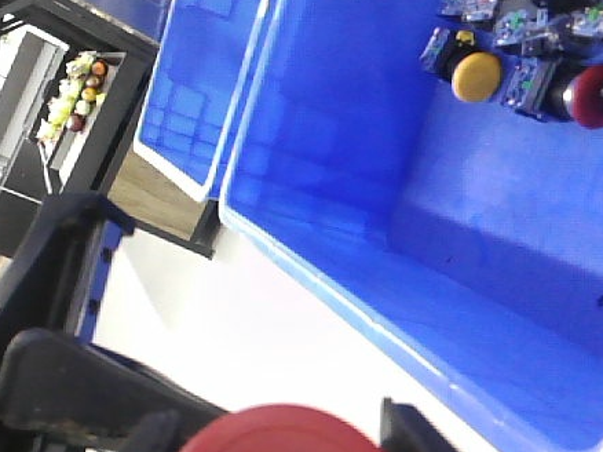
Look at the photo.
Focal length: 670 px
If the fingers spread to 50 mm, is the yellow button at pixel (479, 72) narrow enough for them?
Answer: yes
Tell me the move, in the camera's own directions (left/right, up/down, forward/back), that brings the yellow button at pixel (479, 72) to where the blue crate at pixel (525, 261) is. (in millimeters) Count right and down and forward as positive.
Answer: 13, 145, -59
